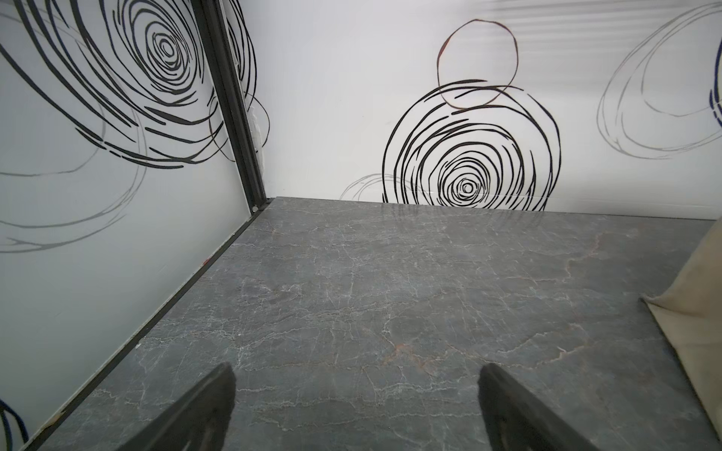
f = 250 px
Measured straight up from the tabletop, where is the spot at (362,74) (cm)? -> ~19.8 centimeters.
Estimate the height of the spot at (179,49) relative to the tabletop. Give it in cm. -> ~23.8 centimeters.
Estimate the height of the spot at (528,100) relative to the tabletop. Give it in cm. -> ~16.0 centimeters.
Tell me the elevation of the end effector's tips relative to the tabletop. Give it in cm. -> ~12.7 centimeters.
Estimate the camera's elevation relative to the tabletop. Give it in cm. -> ~22.1 centimeters.
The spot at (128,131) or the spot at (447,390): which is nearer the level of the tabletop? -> The spot at (447,390).
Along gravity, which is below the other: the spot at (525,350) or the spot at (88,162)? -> The spot at (525,350).
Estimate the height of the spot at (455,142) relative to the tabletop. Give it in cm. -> ~9.5 centimeters.
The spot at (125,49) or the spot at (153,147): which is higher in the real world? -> The spot at (125,49).
